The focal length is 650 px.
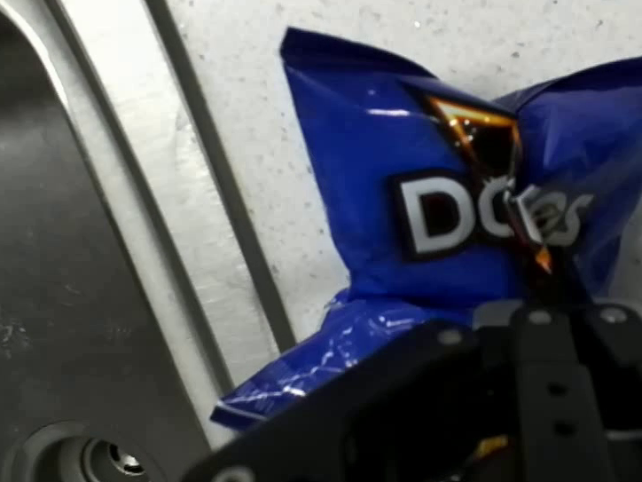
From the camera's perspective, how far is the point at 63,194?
0.398m

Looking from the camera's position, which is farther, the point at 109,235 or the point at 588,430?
the point at 109,235

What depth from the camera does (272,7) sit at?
8.45 inches

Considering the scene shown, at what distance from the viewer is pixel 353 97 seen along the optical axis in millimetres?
150

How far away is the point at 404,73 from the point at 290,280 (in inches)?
4.36

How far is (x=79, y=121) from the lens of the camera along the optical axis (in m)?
0.243

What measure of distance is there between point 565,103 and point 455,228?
0.040 metres

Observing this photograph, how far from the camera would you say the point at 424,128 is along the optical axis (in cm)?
14.9

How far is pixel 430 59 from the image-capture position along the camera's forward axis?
207 mm

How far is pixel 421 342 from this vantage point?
0.117 meters

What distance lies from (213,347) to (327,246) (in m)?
0.060

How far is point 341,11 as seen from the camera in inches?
8.26

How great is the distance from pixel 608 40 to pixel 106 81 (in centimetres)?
16.8

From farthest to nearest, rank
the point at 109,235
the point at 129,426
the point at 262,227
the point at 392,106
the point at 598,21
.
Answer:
the point at 129,426, the point at 109,235, the point at 262,227, the point at 598,21, the point at 392,106

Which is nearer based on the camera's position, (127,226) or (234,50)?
(234,50)

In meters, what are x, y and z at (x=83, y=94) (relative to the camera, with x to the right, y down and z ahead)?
(-0.081, -0.051, 0.240)

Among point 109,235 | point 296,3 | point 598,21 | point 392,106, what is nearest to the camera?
point 392,106

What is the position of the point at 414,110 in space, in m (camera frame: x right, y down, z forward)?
(0.022, -0.030, 0.148)

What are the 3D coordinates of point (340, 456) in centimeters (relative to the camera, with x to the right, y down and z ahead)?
(0.3, 3.0, 9.2)

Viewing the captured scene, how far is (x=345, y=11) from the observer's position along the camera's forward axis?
20.9 cm

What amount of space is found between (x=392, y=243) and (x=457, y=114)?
0.035 meters

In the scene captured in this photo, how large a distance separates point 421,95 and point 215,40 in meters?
0.100

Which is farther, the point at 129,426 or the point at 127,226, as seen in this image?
the point at 129,426
